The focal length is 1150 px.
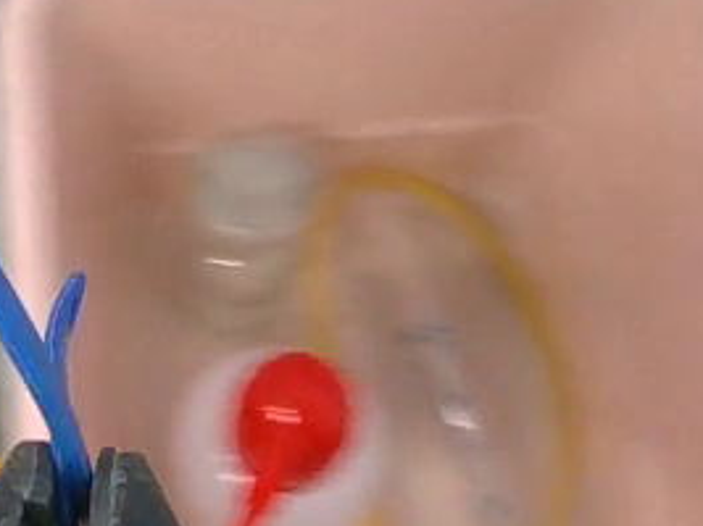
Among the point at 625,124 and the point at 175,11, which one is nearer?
the point at 175,11

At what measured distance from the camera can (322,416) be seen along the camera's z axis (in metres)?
0.279

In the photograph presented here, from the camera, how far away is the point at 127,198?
16.68 inches

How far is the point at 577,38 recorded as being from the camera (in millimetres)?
398

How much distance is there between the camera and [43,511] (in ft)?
0.374

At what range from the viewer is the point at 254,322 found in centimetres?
43.1

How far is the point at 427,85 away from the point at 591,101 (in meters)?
0.055

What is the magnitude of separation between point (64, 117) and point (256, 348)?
137mm

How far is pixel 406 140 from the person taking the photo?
44.1 centimetres

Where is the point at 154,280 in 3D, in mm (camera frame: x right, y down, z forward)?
(-76, 6, 434)

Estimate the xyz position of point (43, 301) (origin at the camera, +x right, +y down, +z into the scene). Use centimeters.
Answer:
(-7.8, 0.9, 28.1)

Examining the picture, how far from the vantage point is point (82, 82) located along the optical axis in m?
0.349

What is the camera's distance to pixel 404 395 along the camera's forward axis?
0.434 meters

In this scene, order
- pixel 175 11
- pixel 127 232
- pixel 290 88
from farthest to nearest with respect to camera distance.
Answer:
1. pixel 127 232
2. pixel 290 88
3. pixel 175 11

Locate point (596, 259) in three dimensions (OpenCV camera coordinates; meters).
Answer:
(0.084, -0.001, 0.432)

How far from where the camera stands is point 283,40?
370 millimetres

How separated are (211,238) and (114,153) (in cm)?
5.9

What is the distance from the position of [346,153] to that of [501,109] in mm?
57

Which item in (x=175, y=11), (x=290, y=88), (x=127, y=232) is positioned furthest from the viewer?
(x=127, y=232)

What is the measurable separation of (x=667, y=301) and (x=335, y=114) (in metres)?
0.127

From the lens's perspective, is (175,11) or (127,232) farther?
(127,232)

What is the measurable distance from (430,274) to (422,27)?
0.355 ft
